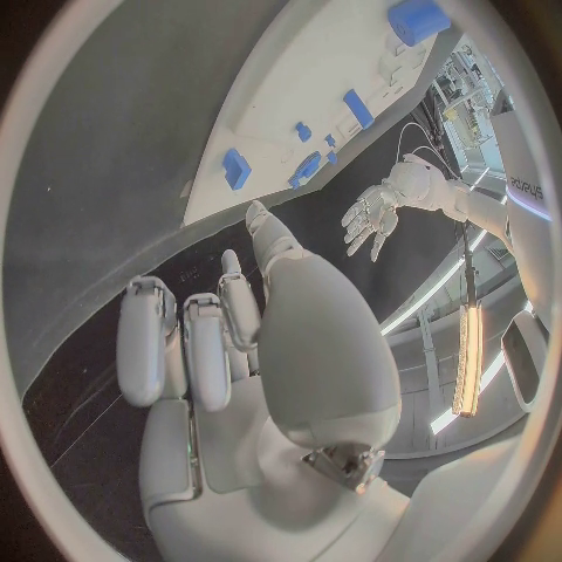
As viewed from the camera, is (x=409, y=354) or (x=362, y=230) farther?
(x=409, y=354)

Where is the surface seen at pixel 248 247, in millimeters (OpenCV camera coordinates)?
(-153, -151, 886)

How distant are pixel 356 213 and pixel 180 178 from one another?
1.209ft

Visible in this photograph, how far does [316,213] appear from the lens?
0.979 metres

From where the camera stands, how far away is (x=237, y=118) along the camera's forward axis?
8.1 cm

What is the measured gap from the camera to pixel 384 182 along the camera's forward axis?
1.042 feet

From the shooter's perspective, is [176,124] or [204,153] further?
[204,153]

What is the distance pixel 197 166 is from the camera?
112 mm

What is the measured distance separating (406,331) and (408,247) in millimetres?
2422

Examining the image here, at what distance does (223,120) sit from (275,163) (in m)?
0.145

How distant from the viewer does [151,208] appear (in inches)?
4.21

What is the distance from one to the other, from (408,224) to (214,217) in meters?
1.304

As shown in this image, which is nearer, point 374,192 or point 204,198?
point 204,198

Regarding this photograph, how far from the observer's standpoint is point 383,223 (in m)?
0.324

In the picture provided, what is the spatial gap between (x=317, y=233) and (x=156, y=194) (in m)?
1.025

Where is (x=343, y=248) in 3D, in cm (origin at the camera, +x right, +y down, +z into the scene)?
(47.7, -17.9, 104.1)

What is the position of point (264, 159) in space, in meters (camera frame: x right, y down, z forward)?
(-0.015, -0.124, 0.180)

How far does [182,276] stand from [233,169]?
65.9 centimetres

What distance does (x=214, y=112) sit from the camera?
7.9cm

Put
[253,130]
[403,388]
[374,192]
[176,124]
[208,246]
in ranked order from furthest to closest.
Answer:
[403,388] > [208,246] > [374,192] > [253,130] > [176,124]

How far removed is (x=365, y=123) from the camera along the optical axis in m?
0.117

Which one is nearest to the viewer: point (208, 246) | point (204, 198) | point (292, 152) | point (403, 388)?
point (204, 198)

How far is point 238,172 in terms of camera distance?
118 millimetres
